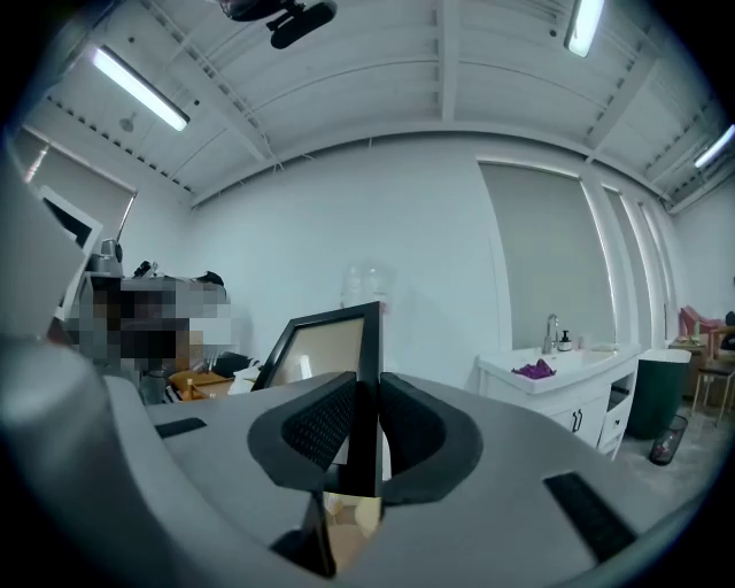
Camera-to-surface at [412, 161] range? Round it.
Estimated at 129 cm.

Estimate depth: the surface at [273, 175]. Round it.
Somewhere near 168 cm.

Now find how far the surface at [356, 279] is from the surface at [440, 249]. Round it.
About 64 cm, straight-line.

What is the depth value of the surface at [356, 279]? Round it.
84 cm from the camera.

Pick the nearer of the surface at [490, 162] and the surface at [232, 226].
The surface at [490, 162].

